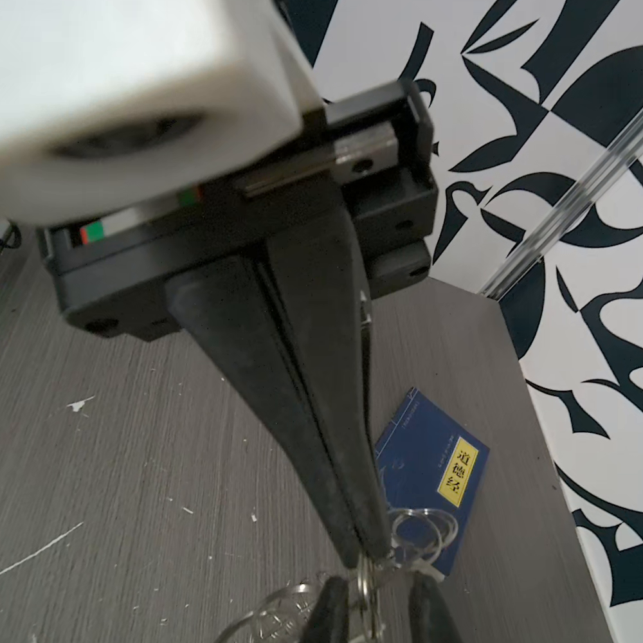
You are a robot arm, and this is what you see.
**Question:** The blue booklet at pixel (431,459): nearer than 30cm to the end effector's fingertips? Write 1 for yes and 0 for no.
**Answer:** 0

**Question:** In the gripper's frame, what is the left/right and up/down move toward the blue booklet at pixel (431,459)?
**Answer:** right: 6.1cm, down: 25.8cm

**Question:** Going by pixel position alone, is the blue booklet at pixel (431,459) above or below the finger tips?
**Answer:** above

